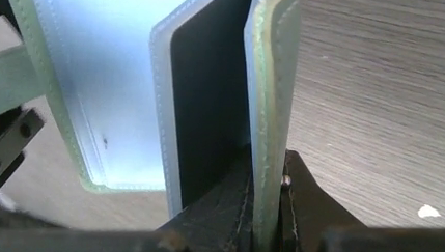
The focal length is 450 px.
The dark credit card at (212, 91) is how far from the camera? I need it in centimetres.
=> 11.0 cm
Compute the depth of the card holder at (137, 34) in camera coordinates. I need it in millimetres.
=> 147 mm
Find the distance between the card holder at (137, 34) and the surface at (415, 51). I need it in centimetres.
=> 13.6 cm
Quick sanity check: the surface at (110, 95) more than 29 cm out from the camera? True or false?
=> false
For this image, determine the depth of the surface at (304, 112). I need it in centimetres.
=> 25.7 cm
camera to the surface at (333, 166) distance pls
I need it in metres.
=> 0.251 m
